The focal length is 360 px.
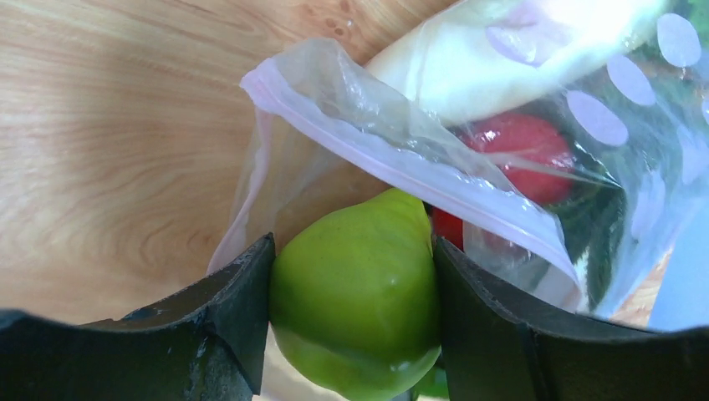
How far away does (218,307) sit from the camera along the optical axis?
81 mm

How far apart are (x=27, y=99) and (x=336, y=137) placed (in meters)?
0.095

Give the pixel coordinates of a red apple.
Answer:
(522, 150)

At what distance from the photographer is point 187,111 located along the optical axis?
0.135 m

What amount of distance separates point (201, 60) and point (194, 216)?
60mm

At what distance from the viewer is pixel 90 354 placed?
46 mm

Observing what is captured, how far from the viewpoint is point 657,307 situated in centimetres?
64.3

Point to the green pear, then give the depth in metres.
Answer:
(354, 302), 0.111 metres

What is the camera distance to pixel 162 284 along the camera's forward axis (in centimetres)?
14.3

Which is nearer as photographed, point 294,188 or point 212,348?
point 212,348

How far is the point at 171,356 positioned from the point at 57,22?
0.112 m

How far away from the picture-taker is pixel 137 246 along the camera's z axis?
0.443ft

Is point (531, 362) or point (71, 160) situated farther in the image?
point (71, 160)

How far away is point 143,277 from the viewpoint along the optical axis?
139 millimetres

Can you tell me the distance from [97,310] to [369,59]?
6.11 inches

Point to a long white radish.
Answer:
[494,58]

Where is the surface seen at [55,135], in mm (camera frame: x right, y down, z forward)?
(-98, -22, 114)

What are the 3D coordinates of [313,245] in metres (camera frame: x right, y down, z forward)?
(-0.016, 0.014, 0.123)

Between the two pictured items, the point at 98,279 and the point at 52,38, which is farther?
the point at 98,279

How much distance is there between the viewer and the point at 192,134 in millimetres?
137
